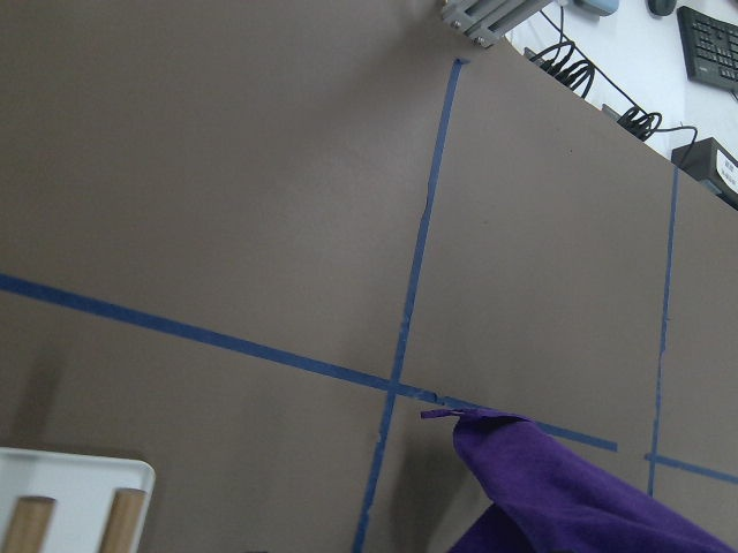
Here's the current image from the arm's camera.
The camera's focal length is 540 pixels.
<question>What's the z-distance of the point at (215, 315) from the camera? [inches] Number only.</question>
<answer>15.5</answer>
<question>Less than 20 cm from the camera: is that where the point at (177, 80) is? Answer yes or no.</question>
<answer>No.</answer>
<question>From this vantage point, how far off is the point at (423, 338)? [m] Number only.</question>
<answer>0.491</answer>
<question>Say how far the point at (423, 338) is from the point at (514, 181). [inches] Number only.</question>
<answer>8.3</answer>
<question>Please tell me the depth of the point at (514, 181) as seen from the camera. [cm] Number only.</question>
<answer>57.9</answer>
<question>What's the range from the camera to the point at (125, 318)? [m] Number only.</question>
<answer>0.363</answer>
